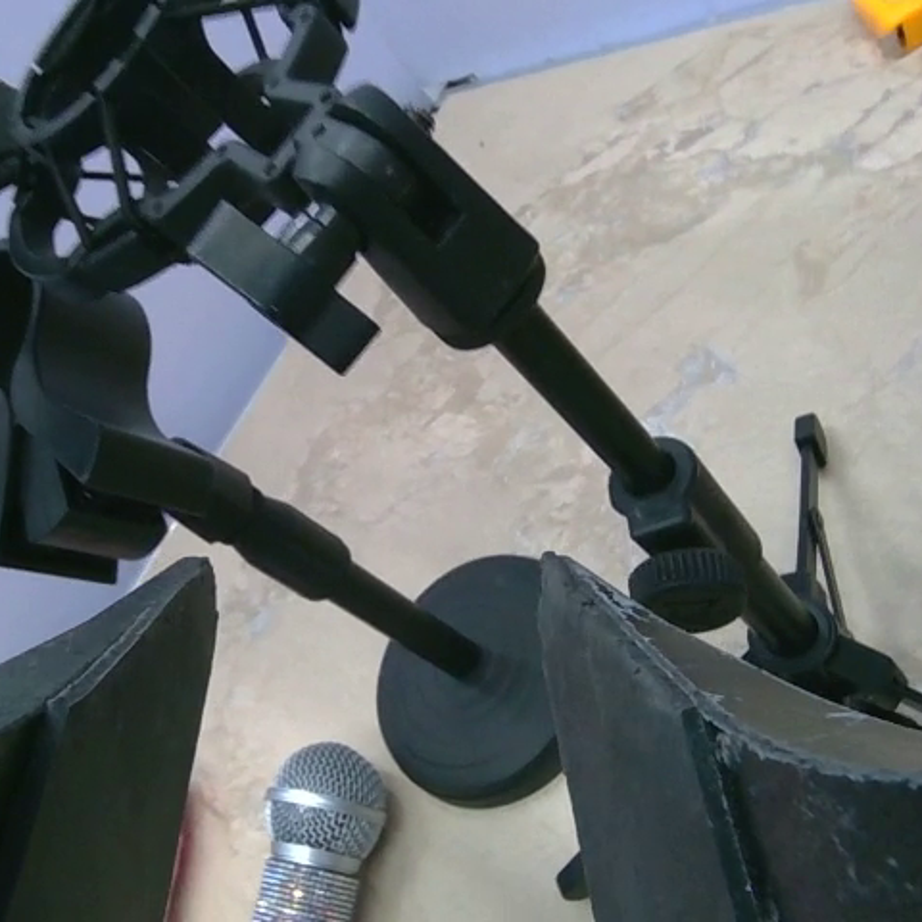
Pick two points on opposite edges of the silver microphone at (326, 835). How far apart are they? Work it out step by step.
Actual size ≈ 4.5 cm
Endpoints: (269, 828), (377, 842)
Size in pixels = √((377 − 269)² + (842 − 828)²) = 109 px
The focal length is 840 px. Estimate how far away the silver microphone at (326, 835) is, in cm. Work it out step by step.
Depth = focal length × actual size ÷ size in pixels = 840 × 4.5 ÷ 109 = 34.7 cm
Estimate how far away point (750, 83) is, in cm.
45.9
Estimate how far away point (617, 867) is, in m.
0.106
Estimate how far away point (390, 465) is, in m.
0.489
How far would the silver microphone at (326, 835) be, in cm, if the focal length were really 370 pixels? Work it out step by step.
Depth = focal length × actual size ÷ size in pixels = 370 × 4.5 ÷ 109 = 15.3 cm
